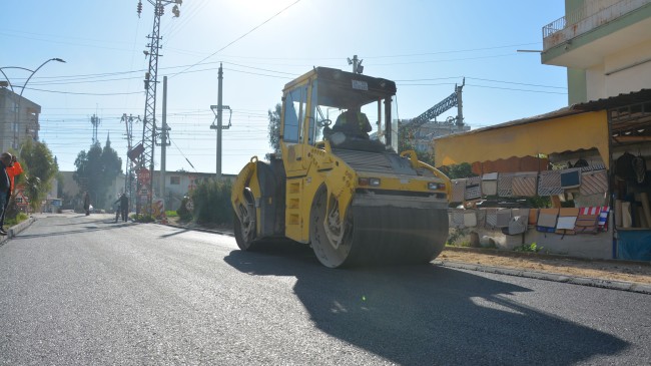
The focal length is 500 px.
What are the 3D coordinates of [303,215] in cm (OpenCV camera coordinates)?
(-32, 48, 757)

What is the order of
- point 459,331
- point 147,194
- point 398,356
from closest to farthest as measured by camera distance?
point 398,356 → point 459,331 → point 147,194

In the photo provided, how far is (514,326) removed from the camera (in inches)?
153

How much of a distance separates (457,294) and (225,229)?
1661cm

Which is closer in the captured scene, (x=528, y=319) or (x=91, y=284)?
(x=528, y=319)

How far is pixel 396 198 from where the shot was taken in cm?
657

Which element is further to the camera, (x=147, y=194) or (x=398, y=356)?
(x=147, y=194)

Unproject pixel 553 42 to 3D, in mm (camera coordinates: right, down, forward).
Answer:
(7942, -4888, 17484)

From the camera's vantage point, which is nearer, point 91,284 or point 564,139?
point 91,284

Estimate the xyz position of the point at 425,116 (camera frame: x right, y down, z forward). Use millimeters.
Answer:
(9344, -6198, 47031)

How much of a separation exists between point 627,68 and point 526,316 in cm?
1454

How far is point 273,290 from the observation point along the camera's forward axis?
532 centimetres

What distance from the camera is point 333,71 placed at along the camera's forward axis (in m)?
7.86

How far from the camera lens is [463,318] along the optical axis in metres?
4.12

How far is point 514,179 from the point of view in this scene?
37.0 feet

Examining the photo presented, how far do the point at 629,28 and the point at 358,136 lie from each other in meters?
11.2

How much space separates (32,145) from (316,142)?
34.7 meters

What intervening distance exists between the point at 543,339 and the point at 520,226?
719cm

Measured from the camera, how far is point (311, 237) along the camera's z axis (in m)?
7.37

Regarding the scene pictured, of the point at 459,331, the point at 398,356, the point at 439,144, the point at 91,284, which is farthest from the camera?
the point at 439,144

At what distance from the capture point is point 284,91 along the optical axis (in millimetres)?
8953

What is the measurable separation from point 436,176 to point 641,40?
465 inches

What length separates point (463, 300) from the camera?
16.0 feet
